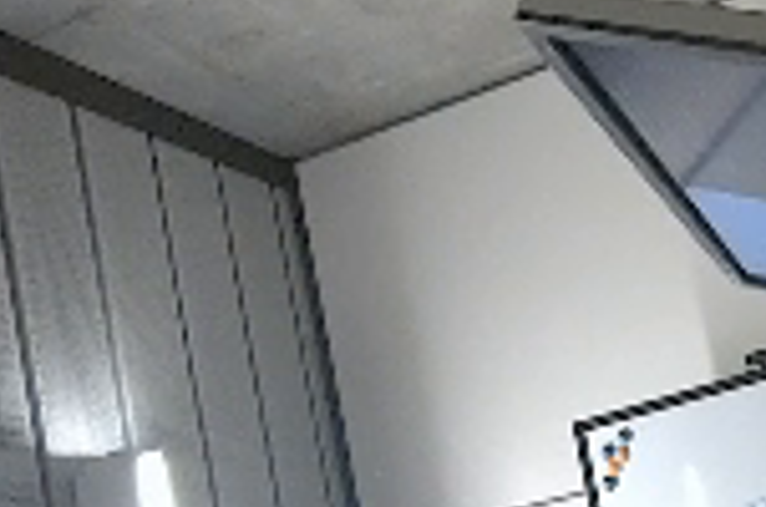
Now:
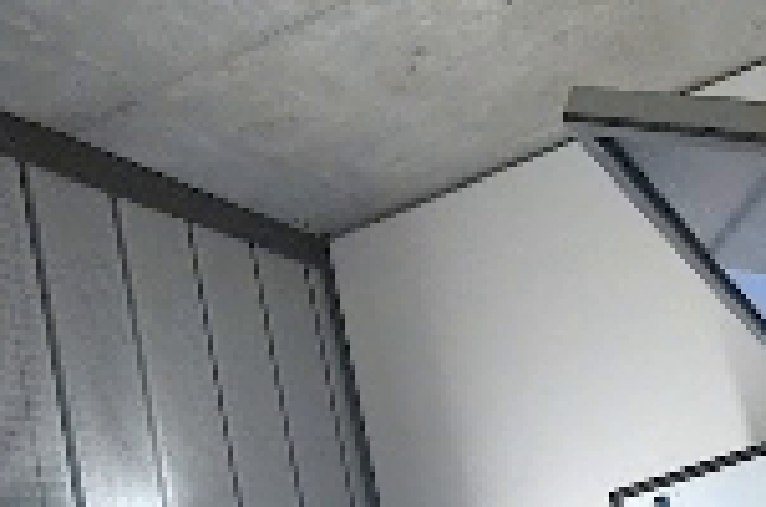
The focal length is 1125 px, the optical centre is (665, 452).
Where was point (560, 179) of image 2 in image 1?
[533, 107]
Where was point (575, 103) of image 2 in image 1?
[528, 1]
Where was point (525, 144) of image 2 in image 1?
[499, 69]
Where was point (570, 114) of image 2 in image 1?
[523, 13]
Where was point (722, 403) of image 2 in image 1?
[689, 335]
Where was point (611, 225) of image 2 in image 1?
[579, 152]
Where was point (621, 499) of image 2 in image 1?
[584, 431]
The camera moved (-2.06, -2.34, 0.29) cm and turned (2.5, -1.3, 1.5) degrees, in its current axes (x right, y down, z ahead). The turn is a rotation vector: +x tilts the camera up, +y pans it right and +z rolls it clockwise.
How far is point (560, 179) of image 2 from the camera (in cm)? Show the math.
Match in image 1: (533, 107)
Lens distortion: small, but non-square pixels can throw off triangulation
Estimated depth ~ 255.6 cm
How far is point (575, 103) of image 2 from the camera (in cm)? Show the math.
Match in image 1: (528, 1)
Lens distortion: small, but non-square pixels can throw off triangulation
Estimated depth ~ 74.6 cm
